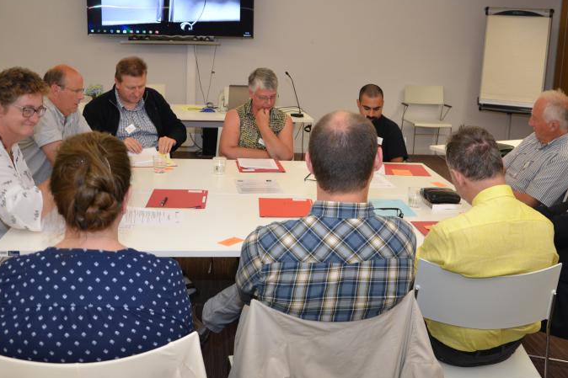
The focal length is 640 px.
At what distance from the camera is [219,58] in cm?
776

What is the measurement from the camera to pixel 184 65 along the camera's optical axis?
7767 mm

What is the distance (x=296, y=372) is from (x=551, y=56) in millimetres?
8028

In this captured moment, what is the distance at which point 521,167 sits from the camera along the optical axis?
368 centimetres

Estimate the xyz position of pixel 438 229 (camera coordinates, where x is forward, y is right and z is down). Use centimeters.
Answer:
(209, 51, 13)

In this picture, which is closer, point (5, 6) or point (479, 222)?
point (479, 222)

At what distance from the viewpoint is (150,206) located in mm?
2896

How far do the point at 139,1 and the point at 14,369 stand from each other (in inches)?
254

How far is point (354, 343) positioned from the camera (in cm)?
170

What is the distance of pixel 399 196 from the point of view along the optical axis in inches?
128

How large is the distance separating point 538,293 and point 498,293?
0.53 ft

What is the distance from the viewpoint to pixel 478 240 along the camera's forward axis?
6.68 ft

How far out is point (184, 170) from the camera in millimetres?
3652

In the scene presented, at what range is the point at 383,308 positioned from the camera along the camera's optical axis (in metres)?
1.78

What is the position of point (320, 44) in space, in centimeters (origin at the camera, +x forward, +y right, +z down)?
(794, 46, -183)

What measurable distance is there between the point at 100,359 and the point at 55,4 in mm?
6691

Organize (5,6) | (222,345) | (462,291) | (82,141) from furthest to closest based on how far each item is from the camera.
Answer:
(5,6), (222,345), (462,291), (82,141)

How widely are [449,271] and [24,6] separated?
6707mm

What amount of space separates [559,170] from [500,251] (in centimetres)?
153

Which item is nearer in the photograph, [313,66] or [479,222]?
[479,222]

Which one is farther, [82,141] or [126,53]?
[126,53]

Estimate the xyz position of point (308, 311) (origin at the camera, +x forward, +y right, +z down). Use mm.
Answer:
(1732, 65, 330)

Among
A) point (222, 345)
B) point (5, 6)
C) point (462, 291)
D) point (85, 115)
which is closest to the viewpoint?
point (462, 291)
